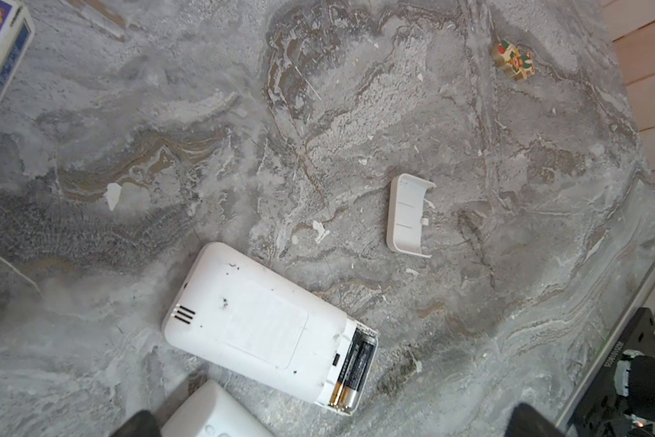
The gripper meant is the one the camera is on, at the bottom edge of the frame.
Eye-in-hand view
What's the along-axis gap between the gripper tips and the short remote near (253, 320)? 8.8 cm
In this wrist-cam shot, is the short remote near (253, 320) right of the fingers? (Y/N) N
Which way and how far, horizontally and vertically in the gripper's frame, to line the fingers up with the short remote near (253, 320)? left by 4.0 cm, down by 4.1 cm
